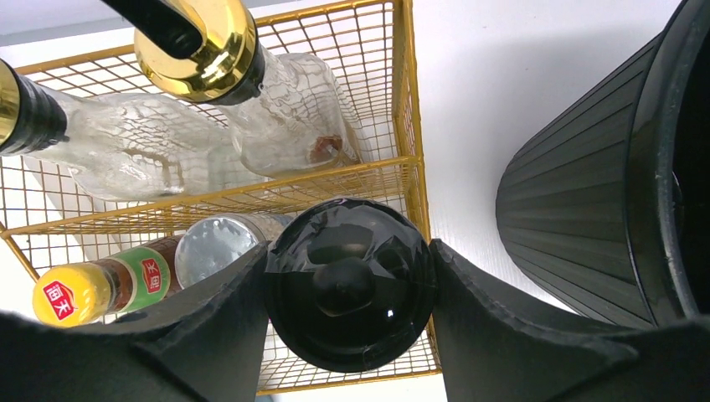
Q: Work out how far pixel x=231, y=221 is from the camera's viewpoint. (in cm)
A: The camera is 21.4 cm from pixel x=231, y=221.
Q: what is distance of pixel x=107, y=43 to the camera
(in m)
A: About 0.435 m.
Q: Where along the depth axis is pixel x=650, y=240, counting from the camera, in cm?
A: Approximately 11.6 cm.
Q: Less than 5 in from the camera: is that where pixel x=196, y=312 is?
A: yes
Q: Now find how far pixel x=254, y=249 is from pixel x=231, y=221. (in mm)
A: It comes to 92 mm.
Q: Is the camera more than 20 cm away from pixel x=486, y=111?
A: yes
